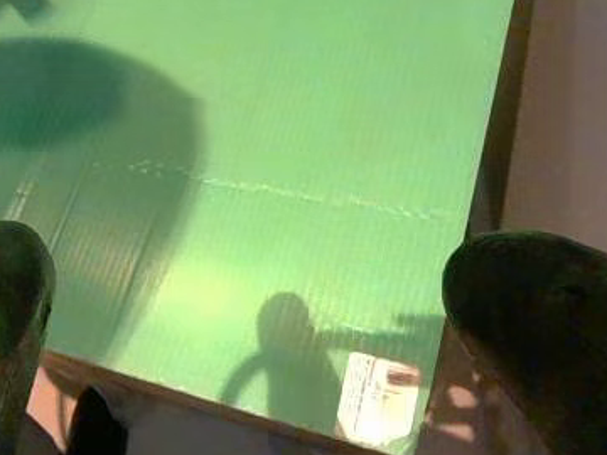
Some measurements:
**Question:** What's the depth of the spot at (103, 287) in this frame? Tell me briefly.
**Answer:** About 10.1 inches.

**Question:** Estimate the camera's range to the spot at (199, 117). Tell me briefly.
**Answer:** Looks like 11.0 inches.

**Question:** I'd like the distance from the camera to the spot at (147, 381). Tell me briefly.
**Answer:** About 9.7 inches.

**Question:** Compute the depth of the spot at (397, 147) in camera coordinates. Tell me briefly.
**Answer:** It's 10.4 inches away.

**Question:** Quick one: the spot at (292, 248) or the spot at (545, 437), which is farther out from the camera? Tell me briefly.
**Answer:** The spot at (292, 248) is further away.

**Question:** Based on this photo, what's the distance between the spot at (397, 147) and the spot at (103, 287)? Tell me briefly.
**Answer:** 4.9 inches or so.

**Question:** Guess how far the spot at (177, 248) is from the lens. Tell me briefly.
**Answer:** The camera is 10.2 inches from the spot at (177, 248).

